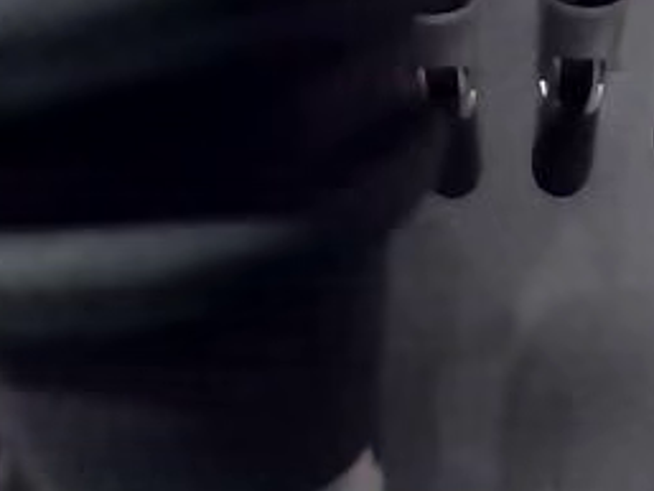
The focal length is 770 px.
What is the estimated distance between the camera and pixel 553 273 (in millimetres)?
269

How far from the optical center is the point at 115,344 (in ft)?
0.17

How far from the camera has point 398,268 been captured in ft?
0.61

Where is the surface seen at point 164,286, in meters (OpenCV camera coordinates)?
(-0.010, 0.003, 0.050)

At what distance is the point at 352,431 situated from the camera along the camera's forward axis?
59 millimetres

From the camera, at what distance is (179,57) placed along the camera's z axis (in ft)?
0.16

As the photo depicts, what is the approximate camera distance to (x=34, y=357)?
5.1 cm

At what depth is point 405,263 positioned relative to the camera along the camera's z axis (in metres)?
0.19

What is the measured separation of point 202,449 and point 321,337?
0.036ft

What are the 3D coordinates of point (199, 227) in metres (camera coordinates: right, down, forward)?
(-0.007, -0.001, 0.050)

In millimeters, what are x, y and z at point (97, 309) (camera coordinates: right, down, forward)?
(-14, 4, 50)

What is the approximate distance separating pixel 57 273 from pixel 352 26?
0.02m

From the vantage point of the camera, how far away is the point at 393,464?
0.589 ft

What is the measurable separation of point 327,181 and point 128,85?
0.01 m

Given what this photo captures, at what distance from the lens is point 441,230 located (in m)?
0.20
